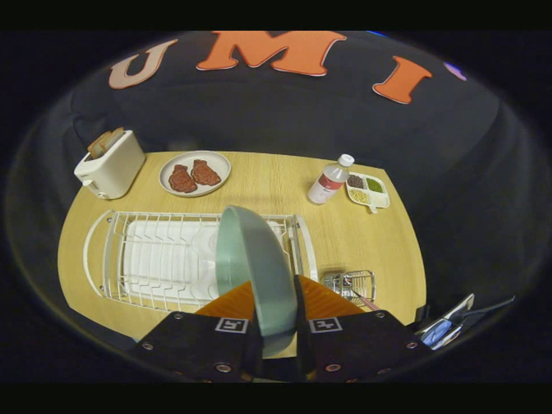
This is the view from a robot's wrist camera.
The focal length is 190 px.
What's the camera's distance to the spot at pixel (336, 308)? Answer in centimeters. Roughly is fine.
Looks like 9 cm.

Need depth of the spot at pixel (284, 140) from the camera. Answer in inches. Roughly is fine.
Close to 22 in.

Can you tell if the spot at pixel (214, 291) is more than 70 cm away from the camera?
nope

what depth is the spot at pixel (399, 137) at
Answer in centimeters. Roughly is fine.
Its depth is about 51 cm.

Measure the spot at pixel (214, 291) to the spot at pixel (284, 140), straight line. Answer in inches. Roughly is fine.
~20 in

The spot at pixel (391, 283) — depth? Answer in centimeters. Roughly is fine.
The depth is 41 cm.

